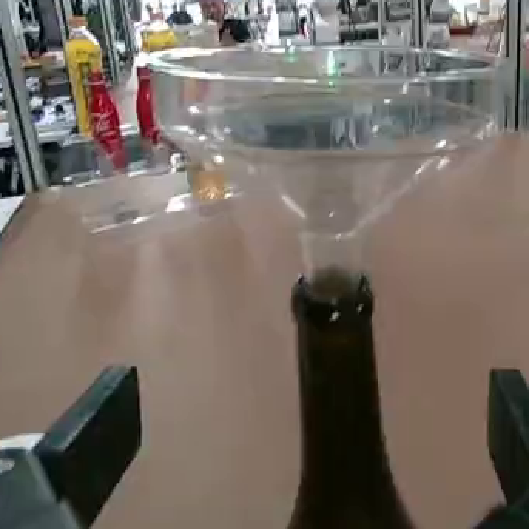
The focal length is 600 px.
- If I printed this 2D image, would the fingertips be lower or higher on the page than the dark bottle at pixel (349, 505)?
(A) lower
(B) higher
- B
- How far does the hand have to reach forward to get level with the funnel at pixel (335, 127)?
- 0.8 inches.
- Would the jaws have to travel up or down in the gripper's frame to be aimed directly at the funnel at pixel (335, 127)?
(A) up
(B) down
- A
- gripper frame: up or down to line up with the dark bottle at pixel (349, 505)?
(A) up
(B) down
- B
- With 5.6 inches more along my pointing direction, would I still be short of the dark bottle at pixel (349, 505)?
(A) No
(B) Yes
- A
